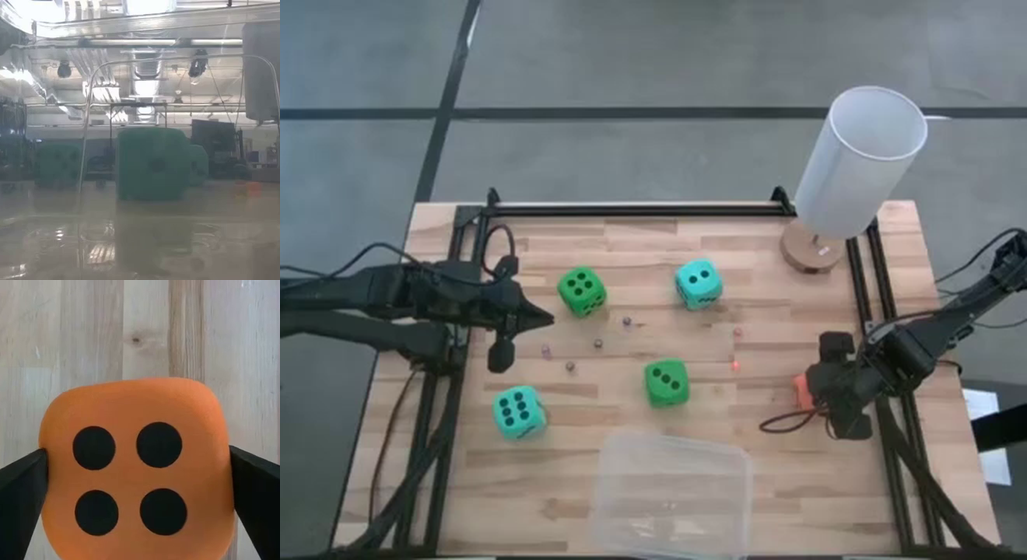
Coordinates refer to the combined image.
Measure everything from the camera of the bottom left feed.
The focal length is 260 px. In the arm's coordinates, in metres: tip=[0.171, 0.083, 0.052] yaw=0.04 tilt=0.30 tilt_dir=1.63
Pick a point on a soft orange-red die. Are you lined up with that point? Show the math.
Soft orange-red die: at (137, 486)
Where the gripper would land: (141, 461)
Offset right in the image ≈ -0.002 m
Offset up in the image ≈ -0.006 m
Image right, in the arm's axes = (cos(yaw), sin(yaw)) = (cos(0.04), sin(0.04)) = (0.999, 0.040)
Image up, in the arm's axes = (-sin(yaw), cos(yaw)) = (-0.040, 0.999)
Move = offset right × image right + offset up × image up = -0.002 × (0.999, 0.040) + (-0.006) × (-0.040, 0.999) = (-0.002, -0.006) m
Target = tip + move = (0.171, 0.083) + (-0.002, -0.006) = (0.169, 0.077) m
Length of the move = √((-0.002)² + (-0.006)²) = 0.006 m
Lined up (within 0.02 m)? 0.006 < 0.02, so yes
